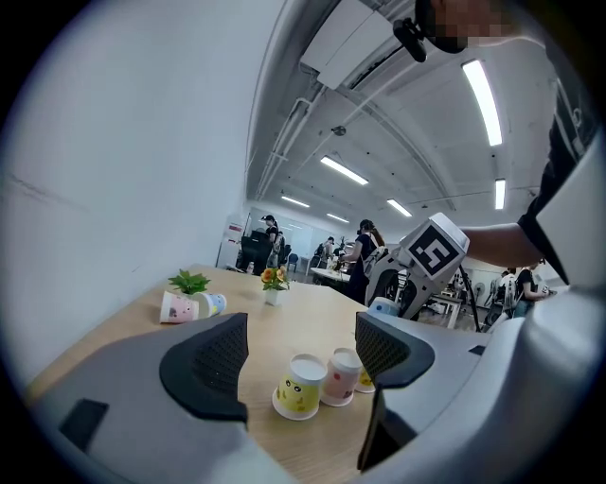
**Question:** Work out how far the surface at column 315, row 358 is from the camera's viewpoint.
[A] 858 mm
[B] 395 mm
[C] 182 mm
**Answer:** [C]

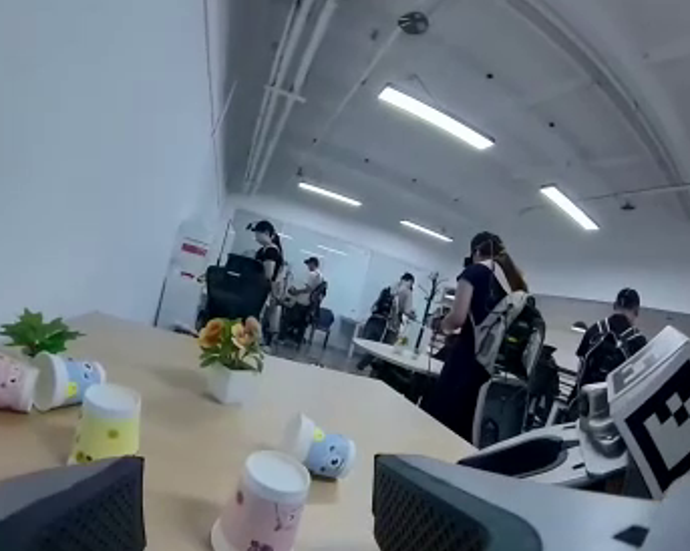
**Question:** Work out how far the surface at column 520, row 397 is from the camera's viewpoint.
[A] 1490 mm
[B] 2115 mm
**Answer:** [A]

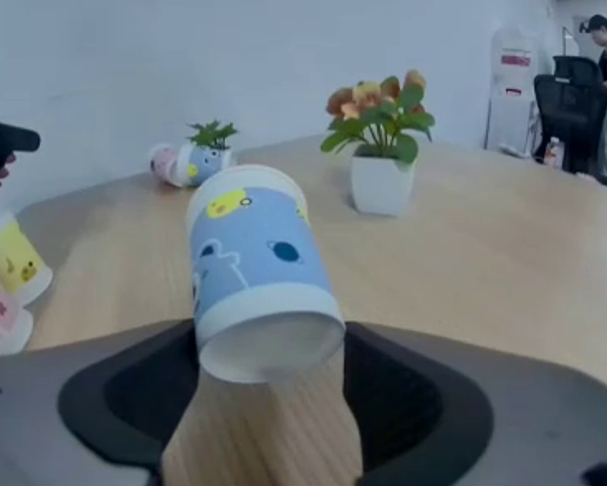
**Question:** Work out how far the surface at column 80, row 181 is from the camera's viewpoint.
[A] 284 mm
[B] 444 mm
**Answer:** [B]

